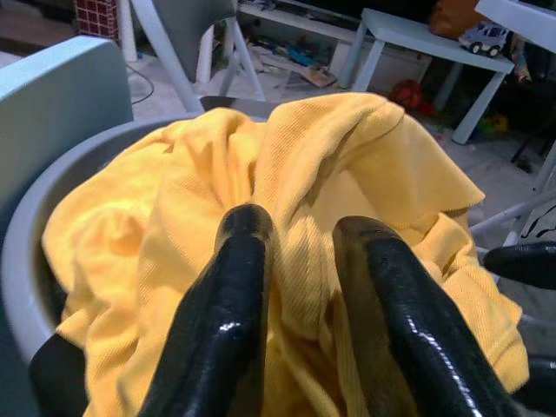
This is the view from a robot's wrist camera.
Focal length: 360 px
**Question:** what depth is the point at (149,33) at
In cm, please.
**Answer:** Approx. 42.6 centimetres.

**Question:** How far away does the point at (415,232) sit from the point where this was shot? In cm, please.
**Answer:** Approx. 20.5 centimetres.

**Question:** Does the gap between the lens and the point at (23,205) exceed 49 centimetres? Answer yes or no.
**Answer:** No.

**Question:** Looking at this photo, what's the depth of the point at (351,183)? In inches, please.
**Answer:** Approx. 7.1 inches.

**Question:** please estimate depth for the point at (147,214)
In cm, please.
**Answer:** Approx. 19.3 centimetres.

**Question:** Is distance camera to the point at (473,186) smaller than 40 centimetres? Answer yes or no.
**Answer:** Yes.

